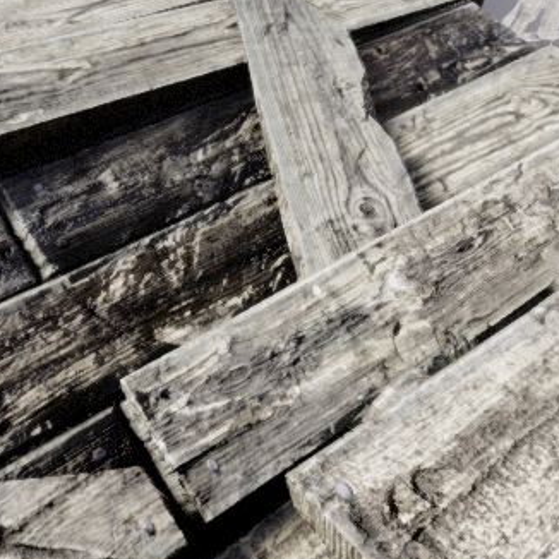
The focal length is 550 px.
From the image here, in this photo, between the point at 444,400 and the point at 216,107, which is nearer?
the point at 444,400

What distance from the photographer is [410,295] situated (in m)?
2.02

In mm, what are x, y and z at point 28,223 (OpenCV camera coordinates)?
(-1013, -218, 2331)

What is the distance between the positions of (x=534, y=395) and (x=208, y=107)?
209 centimetres

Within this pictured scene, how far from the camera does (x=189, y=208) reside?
242cm

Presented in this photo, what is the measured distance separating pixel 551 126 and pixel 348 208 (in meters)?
1.33

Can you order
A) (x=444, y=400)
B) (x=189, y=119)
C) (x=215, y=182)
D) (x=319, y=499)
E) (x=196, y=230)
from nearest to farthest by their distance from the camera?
(x=319, y=499) → (x=444, y=400) → (x=196, y=230) → (x=215, y=182) → (x=189, y=119)

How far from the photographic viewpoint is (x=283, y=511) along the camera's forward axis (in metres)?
1.67

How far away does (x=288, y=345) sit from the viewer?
1.89m

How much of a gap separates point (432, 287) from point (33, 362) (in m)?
1.48

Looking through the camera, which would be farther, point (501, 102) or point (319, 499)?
point (501, 102)

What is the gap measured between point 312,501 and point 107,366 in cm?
112

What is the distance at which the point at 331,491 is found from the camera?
1132mm

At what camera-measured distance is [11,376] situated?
1.96 m

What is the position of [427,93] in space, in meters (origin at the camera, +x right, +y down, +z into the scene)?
(0.80, -0.99, 2.96)

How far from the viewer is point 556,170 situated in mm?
2530

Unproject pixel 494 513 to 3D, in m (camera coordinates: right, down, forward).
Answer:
(0.45, 0.48, 1.08)

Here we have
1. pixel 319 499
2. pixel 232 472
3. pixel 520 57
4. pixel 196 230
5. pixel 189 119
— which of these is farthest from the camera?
pixel 520 57

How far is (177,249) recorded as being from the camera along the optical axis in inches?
90.4

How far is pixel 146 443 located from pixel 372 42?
252cm

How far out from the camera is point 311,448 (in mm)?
1688

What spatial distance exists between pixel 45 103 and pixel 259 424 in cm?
173

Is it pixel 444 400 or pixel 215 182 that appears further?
pixel 215 182
